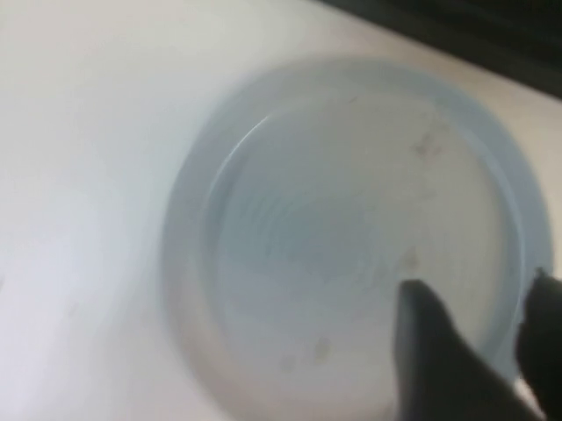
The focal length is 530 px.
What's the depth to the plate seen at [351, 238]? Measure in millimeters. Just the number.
251
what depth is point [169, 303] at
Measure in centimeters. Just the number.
29.5
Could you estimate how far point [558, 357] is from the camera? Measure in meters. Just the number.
0.095
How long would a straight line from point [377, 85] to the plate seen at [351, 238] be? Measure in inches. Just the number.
3.0
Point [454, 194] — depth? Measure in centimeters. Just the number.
23.6
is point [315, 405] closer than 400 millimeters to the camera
yes
